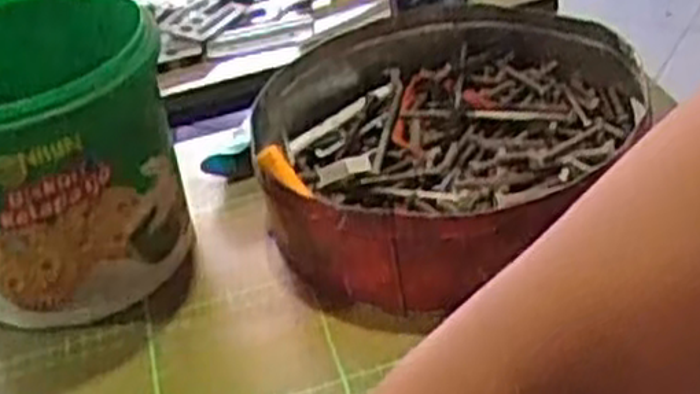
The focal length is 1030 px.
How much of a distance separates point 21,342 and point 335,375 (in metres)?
0.203

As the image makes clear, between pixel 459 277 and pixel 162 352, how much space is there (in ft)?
0.607

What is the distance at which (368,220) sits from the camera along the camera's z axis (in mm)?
586

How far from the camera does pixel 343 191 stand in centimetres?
68.1

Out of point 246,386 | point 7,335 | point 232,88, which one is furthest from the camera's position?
point 232,88

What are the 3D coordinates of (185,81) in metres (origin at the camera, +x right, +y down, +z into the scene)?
(-0.140, -0.099, 0.900)

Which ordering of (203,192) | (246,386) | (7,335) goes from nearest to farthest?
1. (246,386)
2. (7,335)
3. (203,192)

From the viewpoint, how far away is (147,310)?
2.172ft

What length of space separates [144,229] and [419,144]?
19.1cm

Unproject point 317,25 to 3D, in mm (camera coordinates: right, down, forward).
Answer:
(-29, -158, 948)

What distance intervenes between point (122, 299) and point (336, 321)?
5.56 inches

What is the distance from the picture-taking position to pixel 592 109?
71.4 cm

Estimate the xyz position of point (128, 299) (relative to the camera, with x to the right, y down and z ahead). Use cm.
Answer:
(-13.8, 6.4, 67.0)

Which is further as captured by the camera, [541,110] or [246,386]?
[541,110]

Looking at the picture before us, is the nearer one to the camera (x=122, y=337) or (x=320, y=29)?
(x=122, y=337)

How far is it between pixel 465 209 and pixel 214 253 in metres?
0.176

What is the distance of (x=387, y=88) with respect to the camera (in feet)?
2.569

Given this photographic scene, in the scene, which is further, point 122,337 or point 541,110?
point 541,110

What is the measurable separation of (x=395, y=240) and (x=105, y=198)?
17.4 centimetres

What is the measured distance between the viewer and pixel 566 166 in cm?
66.3

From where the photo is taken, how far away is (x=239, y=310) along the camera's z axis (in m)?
0.655

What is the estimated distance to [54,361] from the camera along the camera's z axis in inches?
25.25

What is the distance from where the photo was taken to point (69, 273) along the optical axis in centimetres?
64.5
